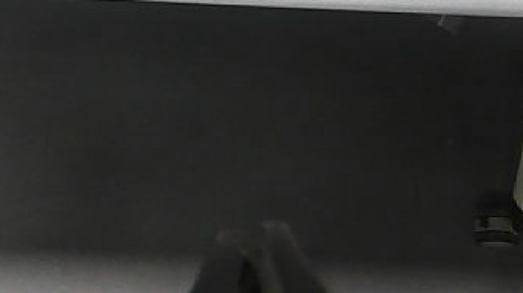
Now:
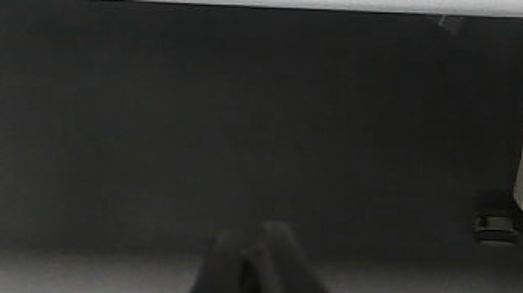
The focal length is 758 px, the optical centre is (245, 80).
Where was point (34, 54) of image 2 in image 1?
[34, 55]
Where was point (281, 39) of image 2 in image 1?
[281, 40]
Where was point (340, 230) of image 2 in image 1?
[340, 231]
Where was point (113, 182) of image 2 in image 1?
[113, 183]
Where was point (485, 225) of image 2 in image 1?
[484, 226]
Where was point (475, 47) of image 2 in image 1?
[475, 47]
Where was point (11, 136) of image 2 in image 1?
[11, 137]
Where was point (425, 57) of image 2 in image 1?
[424, 58]
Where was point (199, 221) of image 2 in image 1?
[199, 221]
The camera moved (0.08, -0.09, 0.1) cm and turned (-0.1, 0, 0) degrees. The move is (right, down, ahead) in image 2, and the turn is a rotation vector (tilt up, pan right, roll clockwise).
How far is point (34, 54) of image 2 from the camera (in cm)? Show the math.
In image 1: (34, 55)
Lens distortion: small
Corrected for the turn = (34, 55) rotated by (0.1, 0, 0) degrees = (34, 54)
Disparity in x = 34 - 34 = 0 px, too small to triangulate
Estimated depth: about 114.4 cm
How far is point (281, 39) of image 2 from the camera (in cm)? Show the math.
In image 1: (281, 40)
Lens distortion: small
Corrected for the turn = (281, 40) rotated by (0.1, 0, 0) degrees = (281, 39)
Disparity in x = 281 - 281 = 0 px, too small to triangulate
Estimated depth: about 115.9 cm
